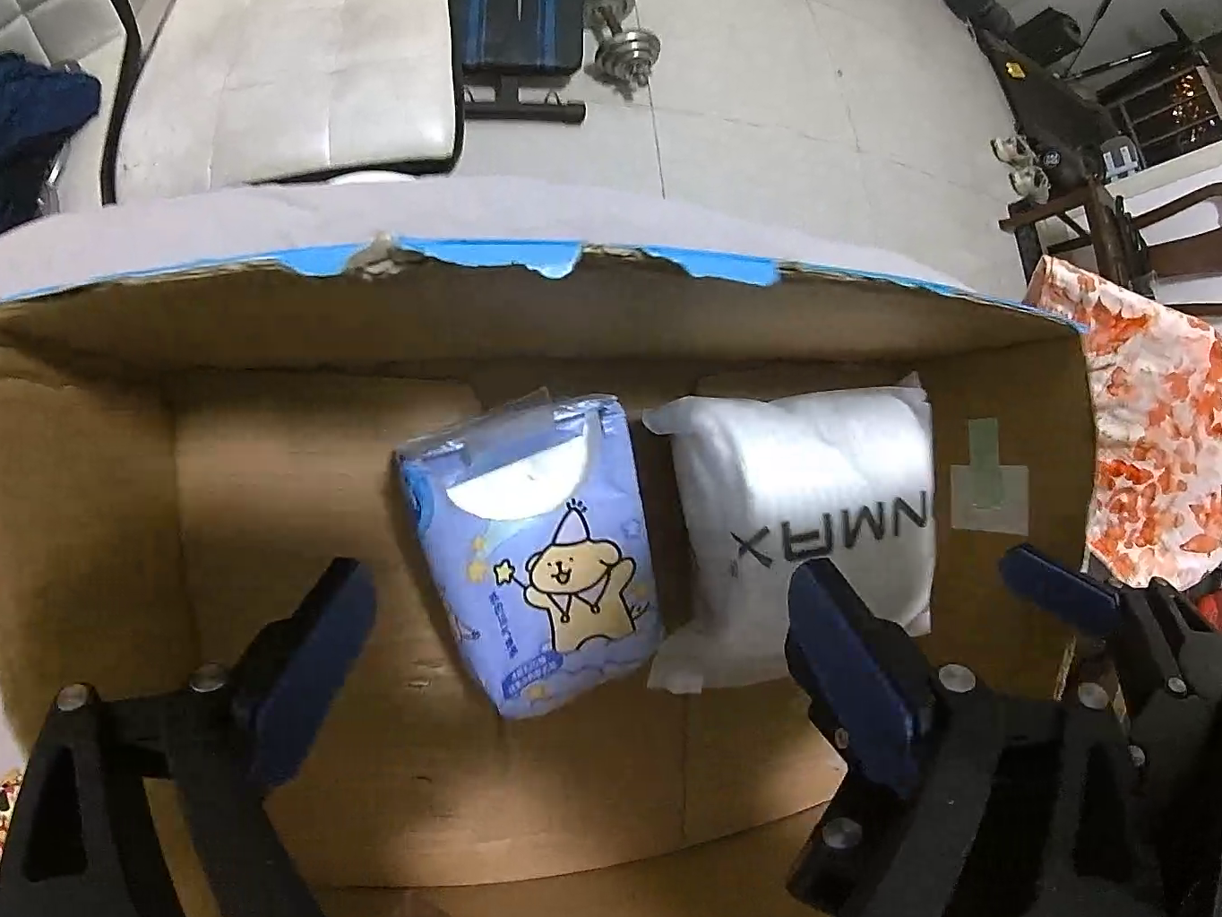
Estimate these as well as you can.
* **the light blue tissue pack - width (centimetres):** 7
